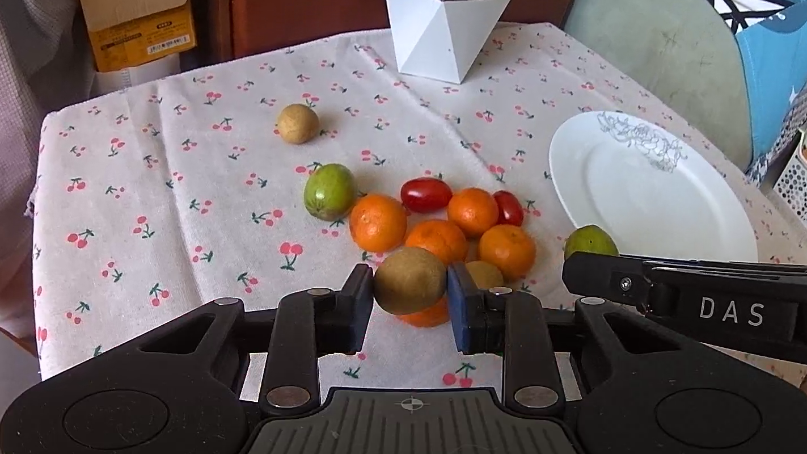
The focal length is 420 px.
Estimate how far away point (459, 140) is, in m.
0.308
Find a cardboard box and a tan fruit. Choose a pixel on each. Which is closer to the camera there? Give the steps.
Cardboard box: at (136, 8), depth ≈ 35.6 cm
Tan fruit: at (410, 280), depth ≈ 14.2 cm
Depths: 14.2 < 35.6
Closer: tan fruit
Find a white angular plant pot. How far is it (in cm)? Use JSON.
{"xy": [439, 39], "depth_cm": 33.7}
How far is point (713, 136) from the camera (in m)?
0.421
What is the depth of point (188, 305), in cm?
18.0
